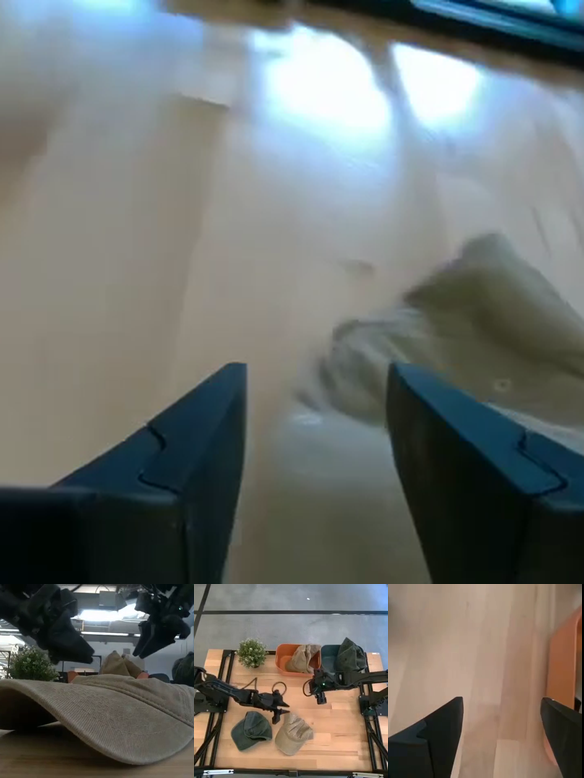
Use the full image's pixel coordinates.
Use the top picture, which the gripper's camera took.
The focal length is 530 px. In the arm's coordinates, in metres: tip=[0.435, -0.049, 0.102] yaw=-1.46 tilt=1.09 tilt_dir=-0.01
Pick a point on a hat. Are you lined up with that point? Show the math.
Hat: at (514, 350)
Spot straight below the gripper: (223, 543)
Gap right in the picture ≈ 0.127 m
Gap up in the picture ≈ 0.083 m
Picture right, in the arm's axes = (cos(yaw), sin(yaw)) = (cos(-1.46), sin(-1.46)) = (0.111, -0.994)
Picture up, in the arm's axes = (-sin(yaw), cos(yaw)) = (0.994, 0.111)
Move = gap right × picture right + gap up × picture up = 0.127 × (0.111, -0.994) + 0.083 × (0.994, 0.111) = (0.097, -0.117) m
New position = tip + move = (0.435, -0.049) + (0.097, -0.117) = (0.532, -0.166) m
Distance to move = √(0.097² + (-0.117)²) = 0.152 m
Lined up (within 0.02 m)? 0.152 ≥ 0.02, so no
